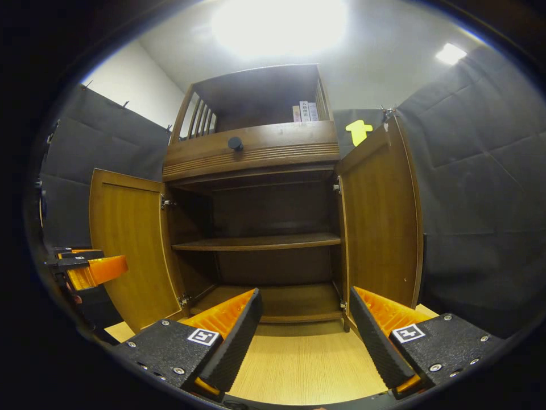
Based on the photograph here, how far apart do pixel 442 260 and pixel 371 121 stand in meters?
1.17

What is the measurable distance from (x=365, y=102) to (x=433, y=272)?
4.739ft

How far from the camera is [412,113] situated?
71.9 cm

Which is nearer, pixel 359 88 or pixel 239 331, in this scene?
pixel 239 331

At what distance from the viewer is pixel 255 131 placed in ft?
1.54

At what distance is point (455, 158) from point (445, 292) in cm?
66.5

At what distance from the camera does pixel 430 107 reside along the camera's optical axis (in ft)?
1.77

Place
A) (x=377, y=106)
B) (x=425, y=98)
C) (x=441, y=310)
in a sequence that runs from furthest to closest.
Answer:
(x=377, y=106) → (x=425, y=98) → (x=441, y=310)

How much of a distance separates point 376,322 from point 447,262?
770 millimetres

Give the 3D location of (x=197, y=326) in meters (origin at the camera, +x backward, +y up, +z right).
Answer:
(-0.086, -0.086, -0.054)

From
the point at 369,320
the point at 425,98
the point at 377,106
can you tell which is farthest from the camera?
the point at 377,106

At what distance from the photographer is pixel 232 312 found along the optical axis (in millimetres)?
112

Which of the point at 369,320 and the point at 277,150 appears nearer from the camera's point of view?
the point at 369,320

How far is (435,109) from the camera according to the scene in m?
0.51

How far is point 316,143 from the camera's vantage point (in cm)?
45.2

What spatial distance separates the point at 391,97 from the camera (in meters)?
1.01

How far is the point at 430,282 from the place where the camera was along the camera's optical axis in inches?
20.61

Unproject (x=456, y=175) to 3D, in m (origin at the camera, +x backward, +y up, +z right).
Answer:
(-0.445, 0.148, 0.734)

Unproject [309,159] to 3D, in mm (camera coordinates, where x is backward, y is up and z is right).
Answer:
(-451, 135, 92)

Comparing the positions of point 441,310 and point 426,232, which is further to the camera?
point 426,232

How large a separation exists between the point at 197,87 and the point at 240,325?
3.015 ft

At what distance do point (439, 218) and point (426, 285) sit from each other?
1.206 feet

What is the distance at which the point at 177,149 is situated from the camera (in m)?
0.51
